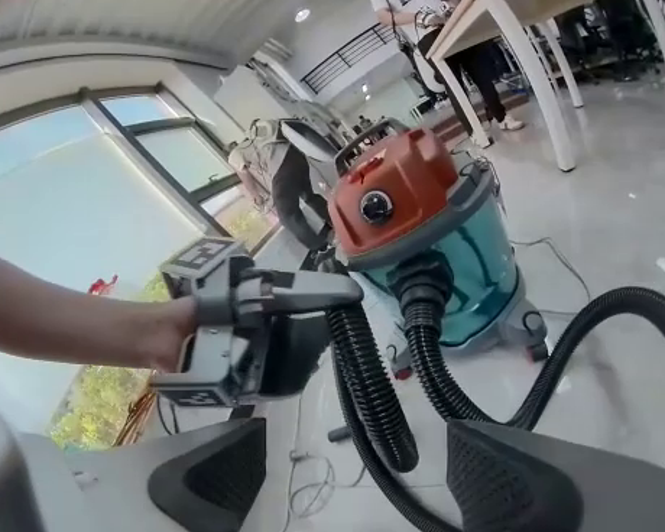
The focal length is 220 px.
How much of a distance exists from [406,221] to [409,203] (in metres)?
0.024

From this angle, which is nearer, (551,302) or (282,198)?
(551,302)

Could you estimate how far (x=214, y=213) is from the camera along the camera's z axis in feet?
5.717

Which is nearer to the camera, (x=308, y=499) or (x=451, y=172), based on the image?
(x=451, y=172)

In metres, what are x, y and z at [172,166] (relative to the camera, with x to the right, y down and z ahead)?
(-1.285, -0.845, 1.573)

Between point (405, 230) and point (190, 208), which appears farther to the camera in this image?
point (190, 208)

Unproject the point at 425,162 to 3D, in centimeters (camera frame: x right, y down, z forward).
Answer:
(11.6, -13.7, 26.3)

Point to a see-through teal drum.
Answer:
[469,275]

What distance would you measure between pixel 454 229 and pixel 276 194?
1311 mm

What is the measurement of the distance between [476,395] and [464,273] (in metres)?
0.255

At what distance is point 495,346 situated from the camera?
0.371 m

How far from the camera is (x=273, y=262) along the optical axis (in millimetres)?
1517

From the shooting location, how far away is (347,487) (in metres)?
0.327

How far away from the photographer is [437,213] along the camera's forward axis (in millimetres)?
257

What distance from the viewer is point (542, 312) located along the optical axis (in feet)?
1.113

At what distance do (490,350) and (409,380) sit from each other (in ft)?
0.661

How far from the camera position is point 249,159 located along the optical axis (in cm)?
139.7

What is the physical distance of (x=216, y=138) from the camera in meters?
2.063
